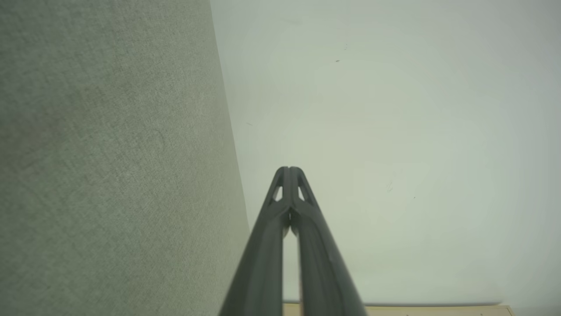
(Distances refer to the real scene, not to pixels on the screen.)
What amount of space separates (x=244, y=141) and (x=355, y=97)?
1.004 ft

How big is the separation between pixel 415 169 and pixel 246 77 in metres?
0.517

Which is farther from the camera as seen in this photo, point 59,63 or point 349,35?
point 349,35

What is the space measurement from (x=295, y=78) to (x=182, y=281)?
463mm

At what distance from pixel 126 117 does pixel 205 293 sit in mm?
263

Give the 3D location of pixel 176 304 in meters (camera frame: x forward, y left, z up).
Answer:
(0.230, 0.116, -0.152)

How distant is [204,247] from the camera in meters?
0.297

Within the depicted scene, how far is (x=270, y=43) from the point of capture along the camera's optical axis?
19.34 inches

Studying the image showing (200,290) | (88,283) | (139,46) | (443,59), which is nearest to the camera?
(88,283)

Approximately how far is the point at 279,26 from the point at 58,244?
0.527 meters

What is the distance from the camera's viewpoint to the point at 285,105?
1.771 ft

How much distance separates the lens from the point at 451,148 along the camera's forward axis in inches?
21.55

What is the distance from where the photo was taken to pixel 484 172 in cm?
57.0

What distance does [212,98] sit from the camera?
32.6 centimetres

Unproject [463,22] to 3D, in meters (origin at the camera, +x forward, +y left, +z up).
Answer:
(0.417, -0.378, 0.301)

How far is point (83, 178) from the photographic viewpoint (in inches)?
4.95

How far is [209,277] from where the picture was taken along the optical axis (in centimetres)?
31.7

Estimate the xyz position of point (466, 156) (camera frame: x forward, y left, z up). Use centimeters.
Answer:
(55.2, -49.4, 3.2)

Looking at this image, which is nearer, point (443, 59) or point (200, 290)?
point (200, 290)

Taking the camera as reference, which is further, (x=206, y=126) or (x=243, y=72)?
(x=243, y=72)

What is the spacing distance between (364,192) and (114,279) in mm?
611

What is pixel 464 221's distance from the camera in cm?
65.1

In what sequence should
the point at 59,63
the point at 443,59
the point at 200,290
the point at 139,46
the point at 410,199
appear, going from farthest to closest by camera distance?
the point at 410,199
the point at 443,59
the point at 200,290
the point at 139,46
the point at 59,63
